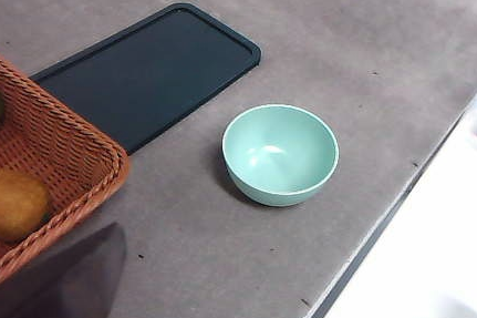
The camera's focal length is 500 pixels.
(1) how much further does the gripper need to advance to be level with the bowl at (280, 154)
In centimetres, please. Return JSON.
Solution: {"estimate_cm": 41.3}
(2) Quick check: fingertips to the golden oval fruit, along the approach axis, how far (centimetres)? Return JSON.
Solution: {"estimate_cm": 26.9}
(3) In which direction and by how much should the end effector translate sideways to align with the golden oval fruit (centimetres)? Return JSON. Count left as positive.
Solution: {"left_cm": 26.0}
